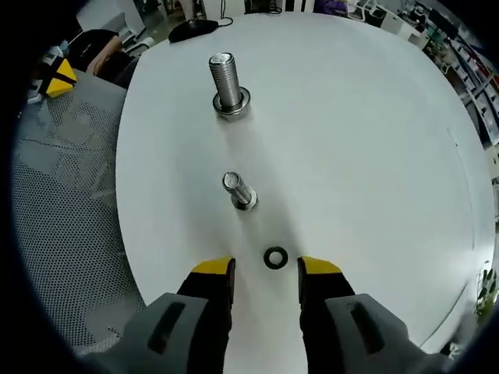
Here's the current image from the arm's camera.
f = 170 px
**How wide is the small steel washer at pixel x=273, y=249, for grasping purposes (millimeters)? Roughly is fine.**
My estimate is 19 millimeters.

**Depth reading at the small steel washer at pixel x=273, y=249 (millimeters)? Roughly is fine.**
It's 123 millimeters away.

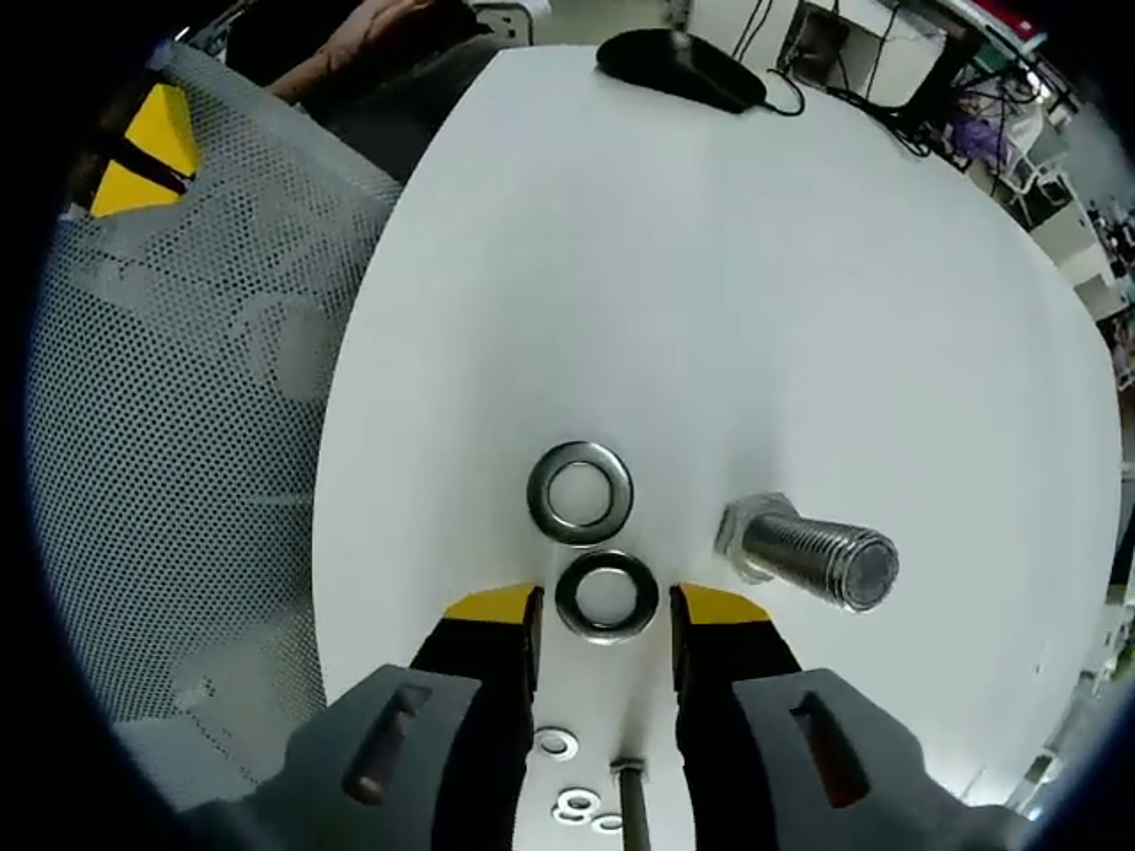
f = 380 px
**How wide is the washer at pixel x=561, y=530, for grasping purposes (millimeters)? Roughly is fine.**
My estimate is 36 millimeters.

**Depth reading at the washer at pixel x=561, y=530 (millimeters)? Roughly is fine.**
It's 126 millimeters away.

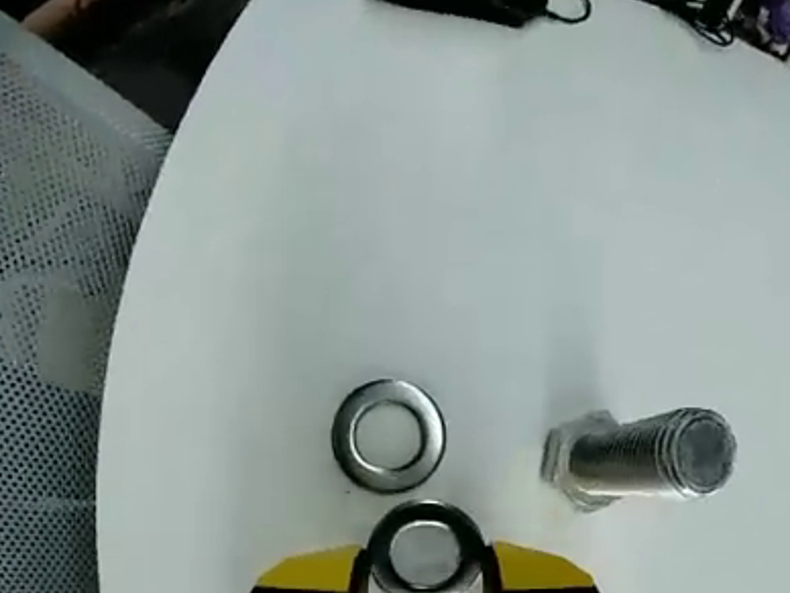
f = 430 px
**Depth reading at the washer at pixel x=379, y=392 (millimeters)? Roughly is fine.**
It's 140 millimeters away.

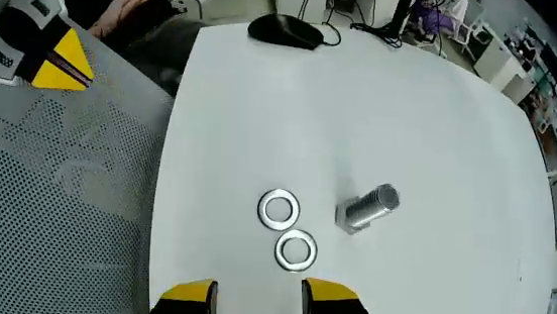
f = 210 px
**Depth reading at the washer at pixel x=275, y=193 (millimeters)? Roughly is fine.**
It's 186 millimeters away.

